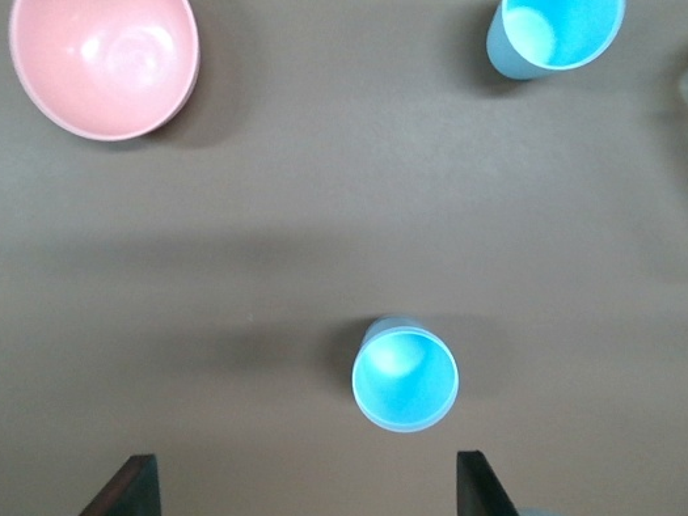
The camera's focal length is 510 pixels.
In this image, the depth of the point at (659, 439) is roughly 44.9cm.
Between the point at (661, 497) and the point at (663, 122), the distance is 33.5cm.
The photo places the point at (207, 442) at a depth of 45.8cm.
The distance from the camera to the point at (169, 300) comes out to 44.1cm.
The distance from the camera to the point at (661, 497) comes out to 45.6cm.
The photo places the point at (305, 311) at a depth of 44.0cm.
The segment joining the point at (66, 245) and the point at (207, 442) has a length of 21.5cm.
